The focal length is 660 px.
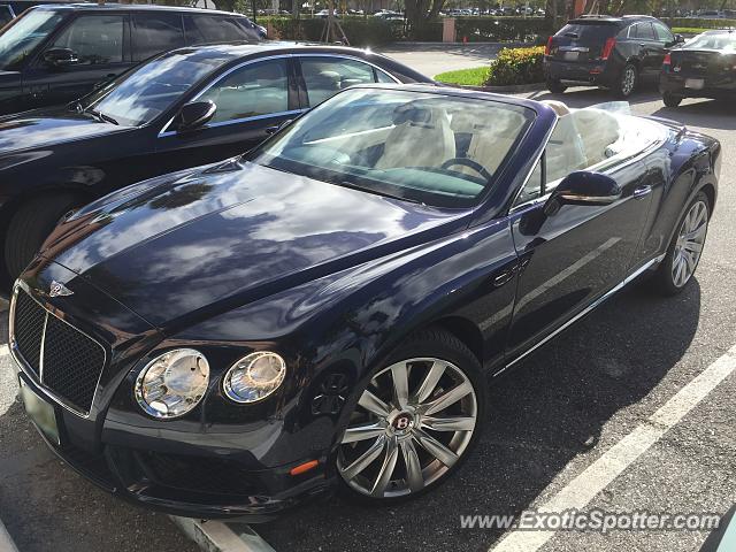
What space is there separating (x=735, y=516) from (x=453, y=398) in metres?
1.09

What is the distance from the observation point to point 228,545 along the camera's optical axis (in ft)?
7.43

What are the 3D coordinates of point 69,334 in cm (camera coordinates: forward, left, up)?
(230, 104, -20)

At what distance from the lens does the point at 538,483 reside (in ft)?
9.18

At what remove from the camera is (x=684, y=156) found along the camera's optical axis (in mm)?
4199

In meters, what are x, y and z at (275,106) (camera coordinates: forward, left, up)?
(5.24, 0.74, 1.35)

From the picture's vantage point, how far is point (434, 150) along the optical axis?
3.28 m

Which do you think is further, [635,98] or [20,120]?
[635,98]

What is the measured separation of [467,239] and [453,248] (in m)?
0.10

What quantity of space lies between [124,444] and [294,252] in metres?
0.91

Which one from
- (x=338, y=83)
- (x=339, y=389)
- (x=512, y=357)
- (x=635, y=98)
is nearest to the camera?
(x=339, y=389)

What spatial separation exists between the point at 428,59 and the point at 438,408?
24105 mm

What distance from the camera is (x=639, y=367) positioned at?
12.3ft

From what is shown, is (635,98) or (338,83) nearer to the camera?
(338,83)

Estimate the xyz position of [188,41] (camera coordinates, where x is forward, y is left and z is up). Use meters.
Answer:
(7.09, 1.94, 2.52)

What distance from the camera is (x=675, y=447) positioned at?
305 centimetres

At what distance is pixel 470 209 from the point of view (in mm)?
2871

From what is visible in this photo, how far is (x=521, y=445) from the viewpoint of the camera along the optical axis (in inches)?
120

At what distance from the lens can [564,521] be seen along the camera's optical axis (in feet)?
8.52

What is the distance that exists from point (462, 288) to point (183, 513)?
1.29 m

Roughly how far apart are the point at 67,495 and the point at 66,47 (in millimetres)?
5222

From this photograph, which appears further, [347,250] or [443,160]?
[443,160]

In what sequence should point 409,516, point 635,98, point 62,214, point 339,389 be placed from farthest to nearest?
point 635,98
point 62,214
point 409,516
point 339,389
